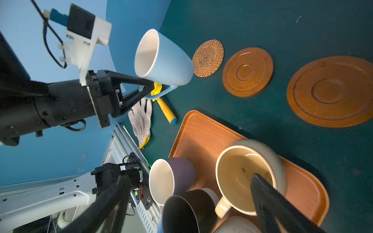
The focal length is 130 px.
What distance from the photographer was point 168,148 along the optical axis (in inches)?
16.34

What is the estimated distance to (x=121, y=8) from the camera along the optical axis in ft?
1.62

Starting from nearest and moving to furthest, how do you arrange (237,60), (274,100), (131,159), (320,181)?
(320,181) → (274,100) → (237,60) → (131,159)

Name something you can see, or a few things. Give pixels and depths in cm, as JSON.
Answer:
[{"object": "light blue mug", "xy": [167, 62], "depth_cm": 22.1}, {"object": "woven coaster", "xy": [207, 57], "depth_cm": 38.1}]

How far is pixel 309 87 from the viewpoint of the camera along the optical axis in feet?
0.74

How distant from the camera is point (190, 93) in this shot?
402 millimetres

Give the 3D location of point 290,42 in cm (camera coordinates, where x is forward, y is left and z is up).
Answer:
(26.3, -20.7, 12.2)

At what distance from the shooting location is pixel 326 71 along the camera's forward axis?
21.6 cm

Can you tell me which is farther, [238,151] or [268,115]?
[268,115]

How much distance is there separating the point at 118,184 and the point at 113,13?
59.7cm

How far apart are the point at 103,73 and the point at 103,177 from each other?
0.32 metres

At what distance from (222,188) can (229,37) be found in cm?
33.5

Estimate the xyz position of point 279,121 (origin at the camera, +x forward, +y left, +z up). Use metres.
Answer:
(0.250, -0.176, -0.026)

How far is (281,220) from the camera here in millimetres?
65

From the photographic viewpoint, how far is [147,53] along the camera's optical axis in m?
0.26

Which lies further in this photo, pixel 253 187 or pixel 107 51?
pixel 107 51

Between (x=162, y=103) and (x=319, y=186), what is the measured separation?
1.292 feet

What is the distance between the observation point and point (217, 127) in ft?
1.06
